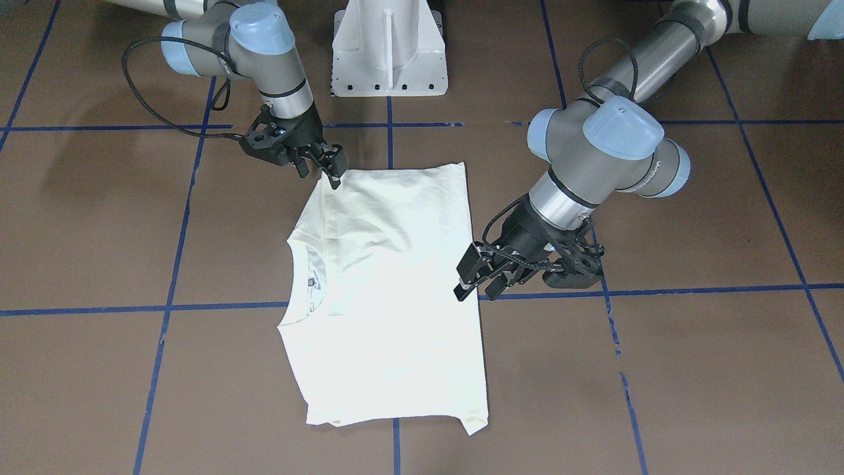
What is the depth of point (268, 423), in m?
0.742
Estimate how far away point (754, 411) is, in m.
0.778
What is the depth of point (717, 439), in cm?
75.8
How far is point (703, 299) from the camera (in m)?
0.868
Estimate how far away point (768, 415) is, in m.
0.780
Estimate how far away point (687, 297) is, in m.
0.868
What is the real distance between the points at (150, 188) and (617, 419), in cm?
97.3
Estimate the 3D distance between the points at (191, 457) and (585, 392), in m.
0.652
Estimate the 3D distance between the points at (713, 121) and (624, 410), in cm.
71.2
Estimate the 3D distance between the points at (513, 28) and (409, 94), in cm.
34.8
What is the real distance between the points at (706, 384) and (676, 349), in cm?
7.3
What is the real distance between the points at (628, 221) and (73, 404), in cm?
104.9
